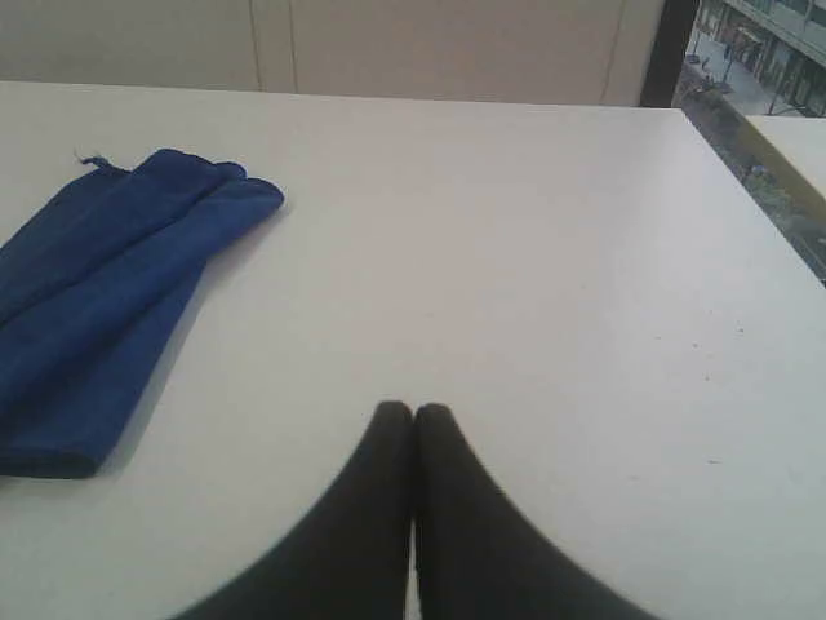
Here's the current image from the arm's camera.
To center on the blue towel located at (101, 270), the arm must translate left.
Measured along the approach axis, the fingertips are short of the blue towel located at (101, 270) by 27 cm.
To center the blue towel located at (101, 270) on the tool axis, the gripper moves 19 cm to the left and 6 cm down.
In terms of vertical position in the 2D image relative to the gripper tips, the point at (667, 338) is further up.
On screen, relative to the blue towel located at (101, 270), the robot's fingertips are lower.
